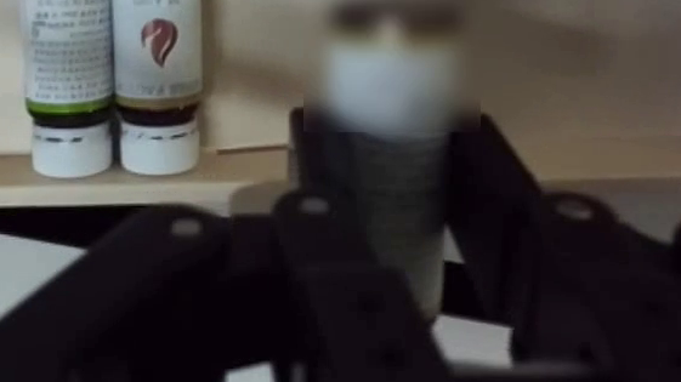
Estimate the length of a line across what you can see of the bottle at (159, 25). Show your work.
True size ≈ 2.3 cm
Endpoints: (113, 27), (201, 25)
Size in the image = sqrt((201 - 113)^2 + (27 - 25)^2) = 88 px
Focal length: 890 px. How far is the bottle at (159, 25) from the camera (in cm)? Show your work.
Depth = focal length * true size / size in the image = 890 * 2.3 / 88 = 23.3 cm
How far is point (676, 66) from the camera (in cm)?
26.2
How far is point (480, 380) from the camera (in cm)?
9.6
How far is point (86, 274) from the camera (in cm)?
11.0
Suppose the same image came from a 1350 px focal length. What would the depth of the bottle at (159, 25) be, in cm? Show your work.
Depth = focal length * true size / size in the image = 1350 * 2.3 / 88 = 35.3 cm
